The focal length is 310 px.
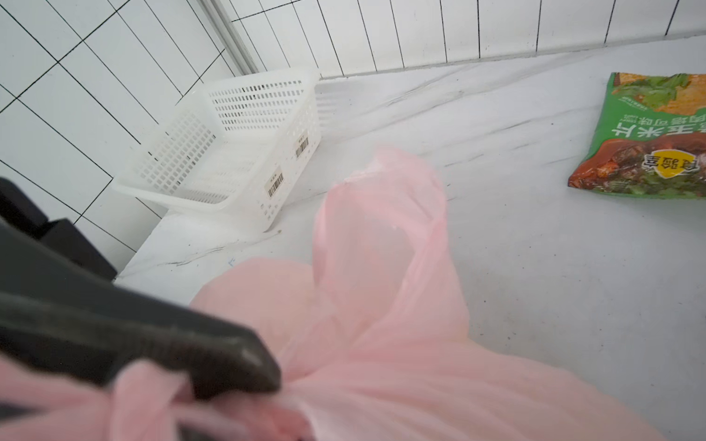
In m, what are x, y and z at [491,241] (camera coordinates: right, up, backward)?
(0.138, -0.021, -0.336)

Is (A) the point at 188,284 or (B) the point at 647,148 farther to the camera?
(A) the point at 188,284

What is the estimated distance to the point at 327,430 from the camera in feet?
0.233

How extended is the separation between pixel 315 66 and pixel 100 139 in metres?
0.444

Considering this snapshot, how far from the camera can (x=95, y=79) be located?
0.508 metres

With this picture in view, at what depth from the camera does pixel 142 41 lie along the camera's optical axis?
567mm

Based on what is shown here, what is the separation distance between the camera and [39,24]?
0.438 meters

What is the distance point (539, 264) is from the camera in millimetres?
309

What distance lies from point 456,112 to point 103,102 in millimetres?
598

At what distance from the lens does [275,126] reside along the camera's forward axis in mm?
578

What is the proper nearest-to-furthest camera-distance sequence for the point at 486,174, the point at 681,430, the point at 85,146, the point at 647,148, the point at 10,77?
the point at 681,430
the point at 647,148
the point at 486,174
the point at 10,77
the point at 85,146

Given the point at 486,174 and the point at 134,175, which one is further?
the point at 134,175

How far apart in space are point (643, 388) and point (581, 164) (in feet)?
0.610

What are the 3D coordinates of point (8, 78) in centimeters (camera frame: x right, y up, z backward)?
(-50.9, 19.7, -41.3)

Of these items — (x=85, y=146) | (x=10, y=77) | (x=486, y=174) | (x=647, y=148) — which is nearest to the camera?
(x=647, y=148)

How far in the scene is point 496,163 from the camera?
15.33 inches

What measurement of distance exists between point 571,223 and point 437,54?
1.233 feet

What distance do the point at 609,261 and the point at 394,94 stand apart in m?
0.372

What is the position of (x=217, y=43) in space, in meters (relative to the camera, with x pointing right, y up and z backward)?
(-0.318, 0.383, -0.702)

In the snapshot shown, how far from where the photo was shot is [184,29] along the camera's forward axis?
635mm

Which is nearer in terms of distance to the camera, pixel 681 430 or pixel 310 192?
pixel 681 430

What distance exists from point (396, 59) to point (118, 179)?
0.541 meters

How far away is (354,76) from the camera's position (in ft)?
2.202
